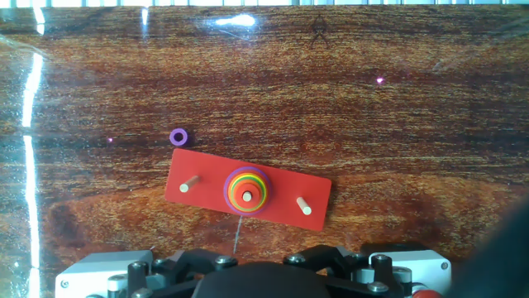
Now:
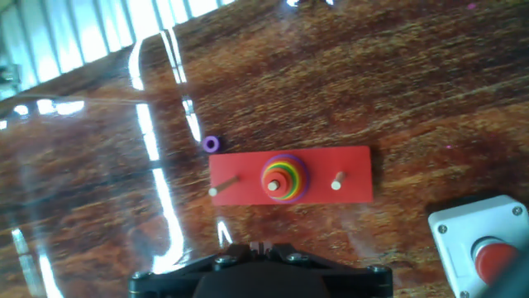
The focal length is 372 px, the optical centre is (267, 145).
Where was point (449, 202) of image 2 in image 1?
[381, 245]
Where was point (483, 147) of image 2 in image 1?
[418, 205]
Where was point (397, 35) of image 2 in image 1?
[376, 91]
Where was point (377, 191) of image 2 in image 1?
[326, 222]
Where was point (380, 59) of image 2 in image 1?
[358, 107]
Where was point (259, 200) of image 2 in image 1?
[217, 206]
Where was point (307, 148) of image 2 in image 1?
[275, 167]
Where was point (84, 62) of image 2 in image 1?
[49, 5]
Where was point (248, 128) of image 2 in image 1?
[221, 132]
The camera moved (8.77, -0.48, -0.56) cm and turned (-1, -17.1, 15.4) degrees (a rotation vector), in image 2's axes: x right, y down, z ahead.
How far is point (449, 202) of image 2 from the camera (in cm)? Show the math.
Match in image 1: (381, 245)
Lens distortion: small
Without the rotation = (381, 245) rotated by (1, 17.1, -15.4) degrees = (544, 198)
Disparity in x = 544 - 449 = 95 px
Pixels from centre = 544 - 267 = 277 px
Depth = (focal length * move right - pixels from centre * move ahead) / disparity = (372 * 8.77 - 277 * (-0.56)) / 95 = (3262.44 - (-155.12)) / 95 = 3417.56 / 95 = 36.0 cm
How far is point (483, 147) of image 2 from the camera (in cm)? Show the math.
Match in image 1: (418, 205)
Lens distortion: small
Without the rotation = (418, 205) rotated by (1, 17.1, -15.4) degrees = (581, 142)
Disparity in x = 581 - 483 = 98 px
Pixels from centre = 581 - 267 = 314 px
Depth = (focal length * move right - pixels from centre * move ahead) / disparity = (372 * 8.77 - 314 * (-0.56)) / 98 = (3262.44 - (-175.84)) / 98 = 3438.28 / 98 = 35.1 cm
